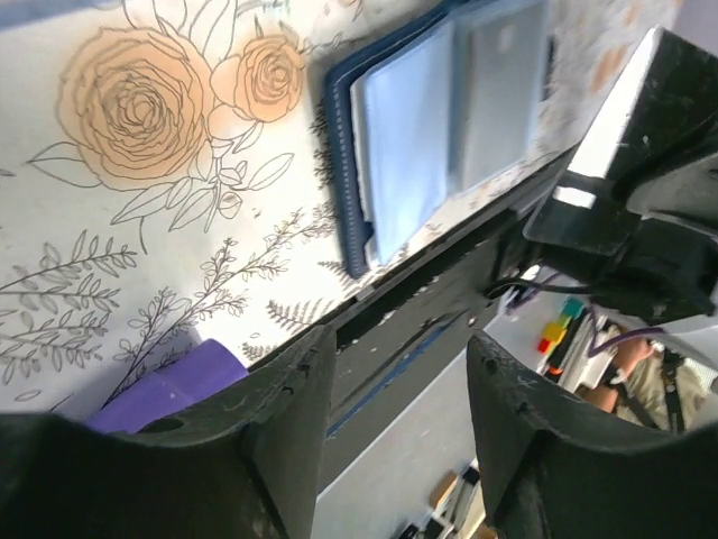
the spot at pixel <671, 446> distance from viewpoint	38 millimetres.
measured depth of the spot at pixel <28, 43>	106 millimetres.
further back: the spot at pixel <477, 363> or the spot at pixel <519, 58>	The spot at pixel <519, 58>.
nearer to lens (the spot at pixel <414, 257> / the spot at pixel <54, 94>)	The spot at pixel <54, 94>.
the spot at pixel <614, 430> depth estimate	65 millimetres.
